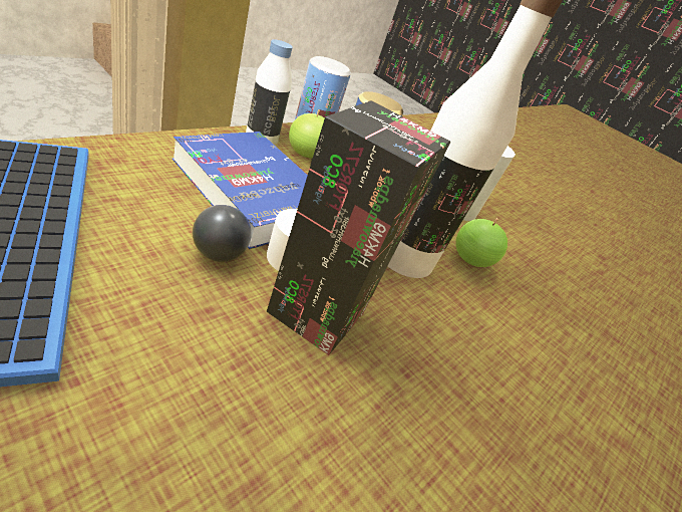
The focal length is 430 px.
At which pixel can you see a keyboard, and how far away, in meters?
[0, 260], 0.329 meters

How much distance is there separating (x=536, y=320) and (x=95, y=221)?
1.655ft

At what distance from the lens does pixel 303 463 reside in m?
0.30

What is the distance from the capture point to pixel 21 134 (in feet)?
6.60

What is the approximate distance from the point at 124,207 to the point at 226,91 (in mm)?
1965

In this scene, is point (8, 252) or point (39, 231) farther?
point (39, 231)

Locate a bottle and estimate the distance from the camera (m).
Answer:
(271, 92), 0.601 m

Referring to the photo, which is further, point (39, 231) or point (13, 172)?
point (13, 172)

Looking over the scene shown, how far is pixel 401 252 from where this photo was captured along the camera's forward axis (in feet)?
1.62

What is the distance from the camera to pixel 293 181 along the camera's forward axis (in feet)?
1.75

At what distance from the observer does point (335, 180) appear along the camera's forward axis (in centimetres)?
29.9

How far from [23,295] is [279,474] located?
0.23 metres

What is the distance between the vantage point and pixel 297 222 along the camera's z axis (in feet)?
1.09

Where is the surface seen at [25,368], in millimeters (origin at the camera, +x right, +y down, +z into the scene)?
(-209, 75, 277)

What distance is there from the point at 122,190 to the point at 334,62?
1.243 feet

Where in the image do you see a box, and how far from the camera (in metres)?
(351, 218), 0.307 metres

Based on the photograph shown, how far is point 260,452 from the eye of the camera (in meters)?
0.30

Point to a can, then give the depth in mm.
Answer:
(323, 87), 642 mm

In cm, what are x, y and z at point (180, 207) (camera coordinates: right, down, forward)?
(-18.1, -5.5, 47.5)

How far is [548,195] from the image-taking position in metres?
0.86
